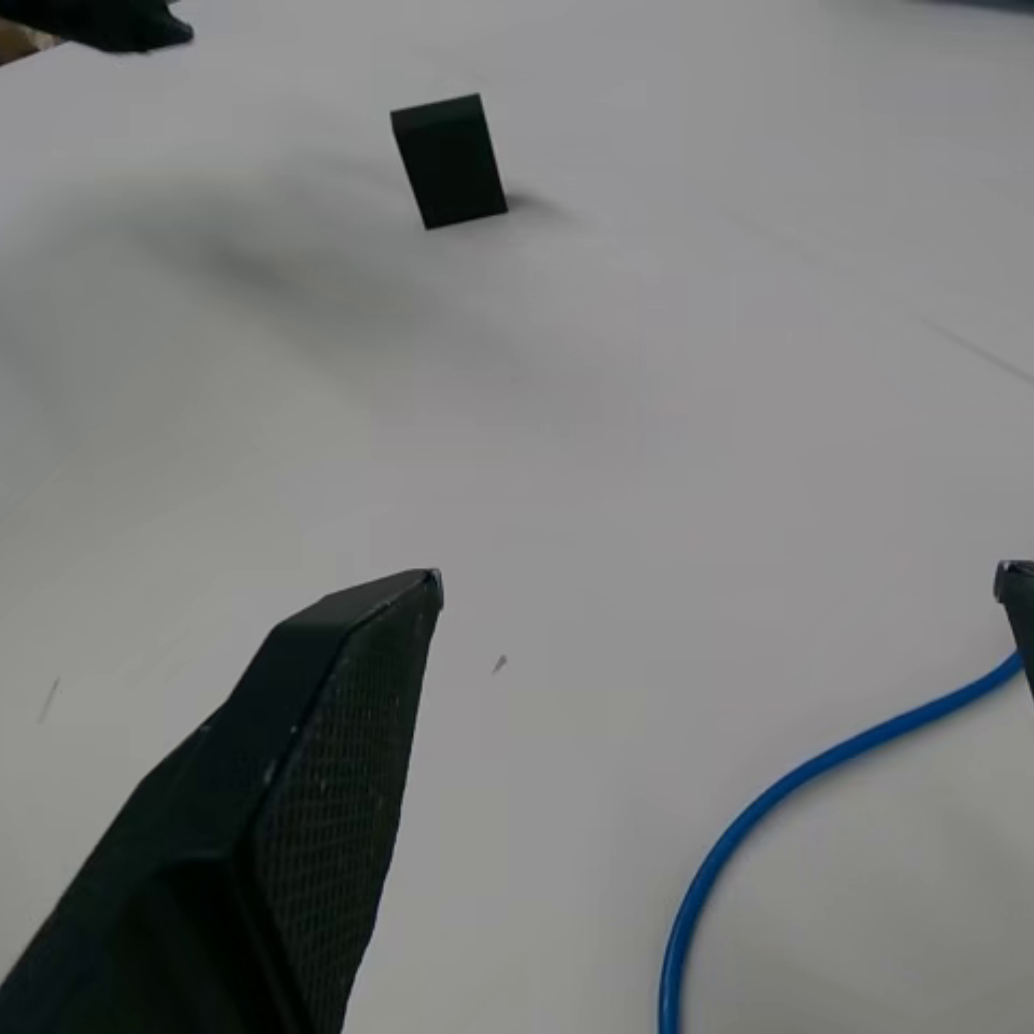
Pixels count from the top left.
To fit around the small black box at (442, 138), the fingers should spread 42 mm.
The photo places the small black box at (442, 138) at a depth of 394 mm.
